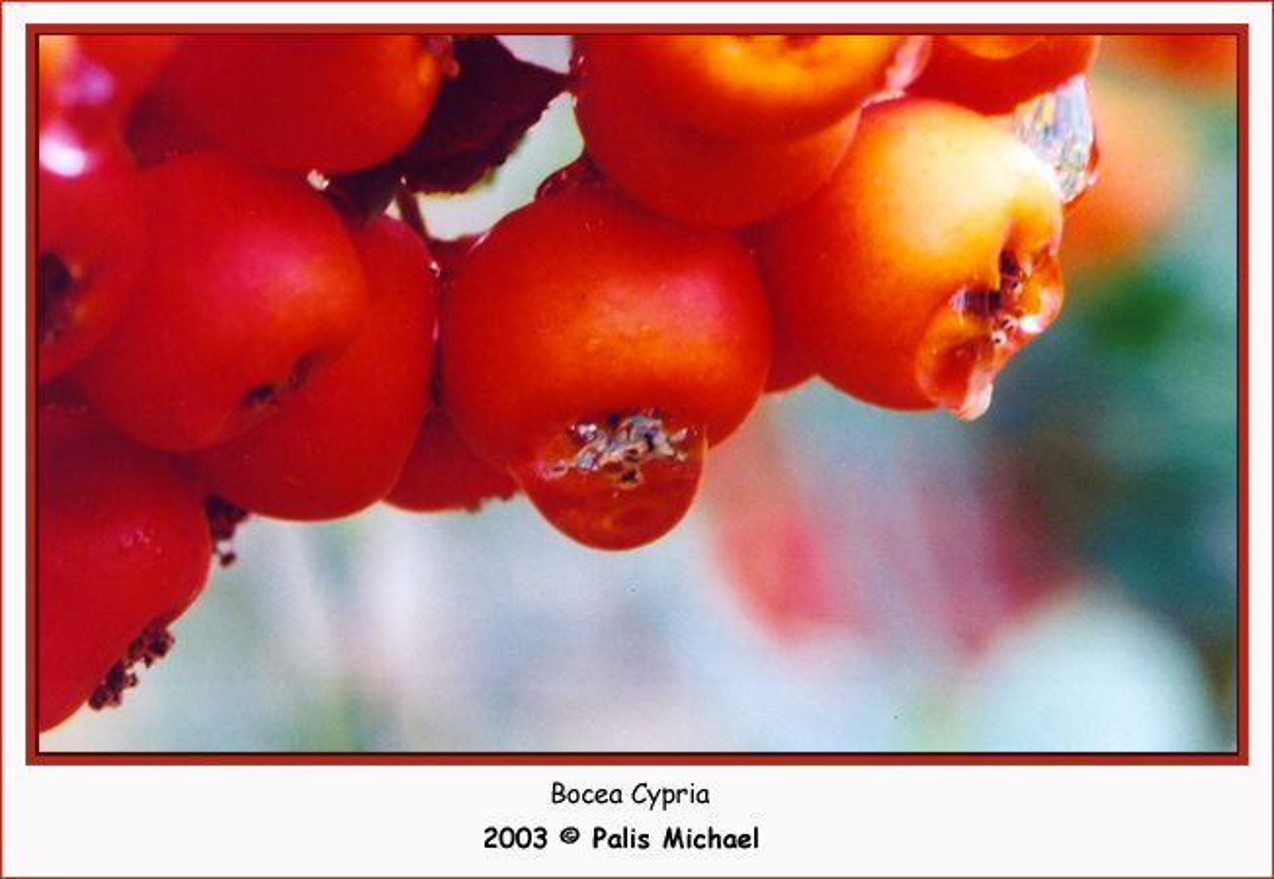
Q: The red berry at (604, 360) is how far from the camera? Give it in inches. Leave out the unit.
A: 2
